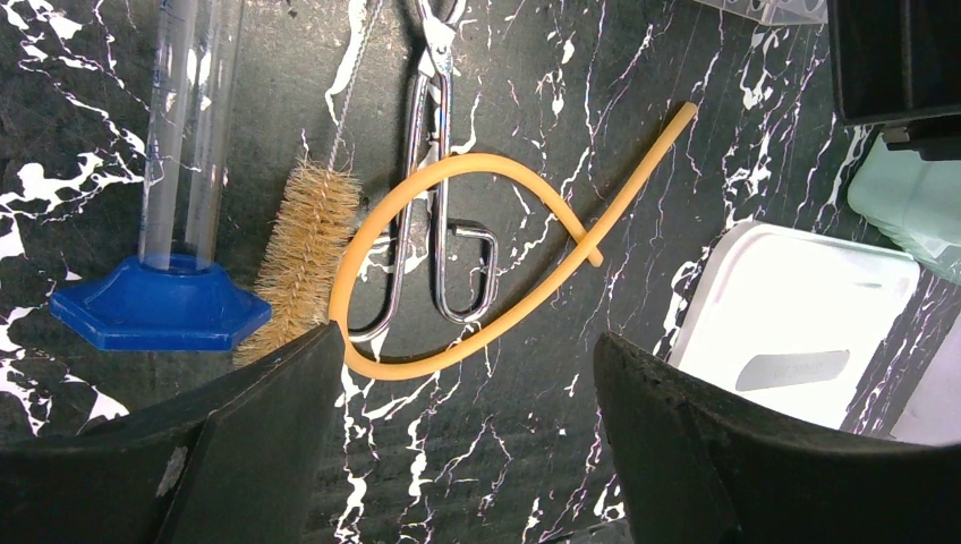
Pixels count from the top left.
- the small bristle brush located at (322,192) lateral displacement from the jaws: left: 4.9cm
- the tan rubber tubing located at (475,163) approach depth from the gripper tips: 7.8cm
- approach-axis distance from the fingertips to the small bristle brush located at (322,192): 4.8cm
